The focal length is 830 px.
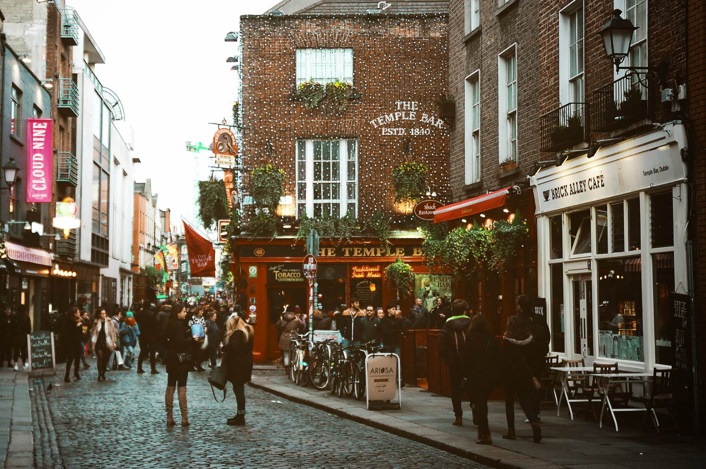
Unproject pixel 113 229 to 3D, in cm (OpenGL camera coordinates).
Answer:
(-1588, 32, -5534)

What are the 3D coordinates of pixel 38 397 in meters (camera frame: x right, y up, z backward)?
(-6.30, -3.28, -16.72)

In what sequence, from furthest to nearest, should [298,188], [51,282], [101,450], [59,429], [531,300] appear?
[51,282] > [298,188] > [531,300] > [59,429] > [101,450]

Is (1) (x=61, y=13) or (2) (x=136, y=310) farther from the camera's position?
(1) (x=61, y=13)

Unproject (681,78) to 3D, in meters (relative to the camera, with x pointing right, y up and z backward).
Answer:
(4.65, 2.21, -11.79)

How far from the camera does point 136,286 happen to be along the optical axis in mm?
70250

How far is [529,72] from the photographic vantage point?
17.2 meters

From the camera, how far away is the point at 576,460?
9.17 metres

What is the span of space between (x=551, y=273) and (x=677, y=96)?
5284mm

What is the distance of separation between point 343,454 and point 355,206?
1722cm

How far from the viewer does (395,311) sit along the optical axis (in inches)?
738

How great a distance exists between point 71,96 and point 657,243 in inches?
1206

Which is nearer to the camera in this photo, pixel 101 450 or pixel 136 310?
pixel 101 450

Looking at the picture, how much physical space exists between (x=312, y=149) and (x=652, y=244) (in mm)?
15773

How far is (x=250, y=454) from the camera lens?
32.8 ft

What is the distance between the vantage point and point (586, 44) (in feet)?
48.9

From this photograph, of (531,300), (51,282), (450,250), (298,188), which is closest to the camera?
(531,300)

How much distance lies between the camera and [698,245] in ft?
37.6

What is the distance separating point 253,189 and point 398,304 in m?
5.81

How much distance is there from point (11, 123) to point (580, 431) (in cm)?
2344

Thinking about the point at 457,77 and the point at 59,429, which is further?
the point at 457,77

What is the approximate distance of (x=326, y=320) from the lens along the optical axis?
869 inches

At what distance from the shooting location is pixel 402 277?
84.7ft
